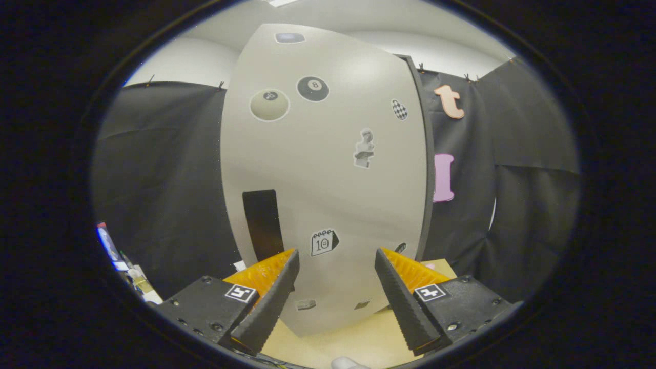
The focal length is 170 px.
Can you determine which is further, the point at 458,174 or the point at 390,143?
the point at 458,174

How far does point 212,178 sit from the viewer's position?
864mm

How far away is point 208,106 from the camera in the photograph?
29.99 inches

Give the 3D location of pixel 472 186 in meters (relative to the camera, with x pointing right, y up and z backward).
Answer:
(0.825, 0.029, -0.740)

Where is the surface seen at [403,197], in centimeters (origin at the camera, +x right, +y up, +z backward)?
(12.7, -1.2, -28.6)

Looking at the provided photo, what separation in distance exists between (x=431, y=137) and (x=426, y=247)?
865 mm

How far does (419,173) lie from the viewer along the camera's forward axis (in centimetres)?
30.3

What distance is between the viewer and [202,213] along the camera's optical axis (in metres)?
0.773

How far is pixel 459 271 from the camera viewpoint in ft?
2.813

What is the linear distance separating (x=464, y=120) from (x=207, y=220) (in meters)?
1.697

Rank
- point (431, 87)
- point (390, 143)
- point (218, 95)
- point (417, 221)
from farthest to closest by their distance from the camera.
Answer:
point (218, 95), point (431, 87), point (417, 221), point (390, 143)

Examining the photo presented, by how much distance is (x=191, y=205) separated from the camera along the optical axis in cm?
71.2

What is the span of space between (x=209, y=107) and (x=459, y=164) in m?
1.636

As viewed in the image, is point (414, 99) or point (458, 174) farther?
point (458, 174)

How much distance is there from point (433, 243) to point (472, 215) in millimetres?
326

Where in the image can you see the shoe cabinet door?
[328,175]

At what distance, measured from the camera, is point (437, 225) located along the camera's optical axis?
0.833 metres

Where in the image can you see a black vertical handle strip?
(263, 222)

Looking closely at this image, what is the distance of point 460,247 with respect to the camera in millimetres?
823
